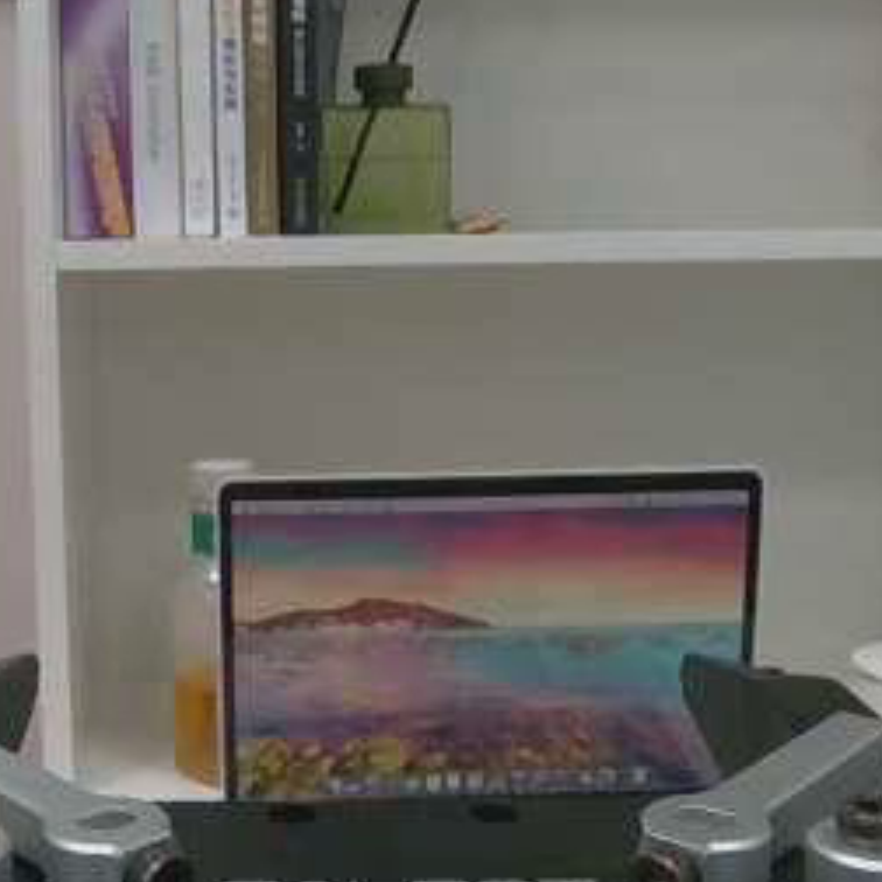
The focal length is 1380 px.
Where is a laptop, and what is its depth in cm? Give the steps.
Location: (439, 635)
Edges: (224, 640), (749, 631)
Size in pixels = √((749 − 224)² + (640 − 631)²) = 525 px
Real size ≈ 29.3 cm
Distance = focal length × real size ÷ size in pixels = 1380 × 29.3 ÷ 525 = 77.0 cm
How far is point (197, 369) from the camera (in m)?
1.069
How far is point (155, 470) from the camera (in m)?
1.073
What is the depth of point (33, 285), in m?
0.816
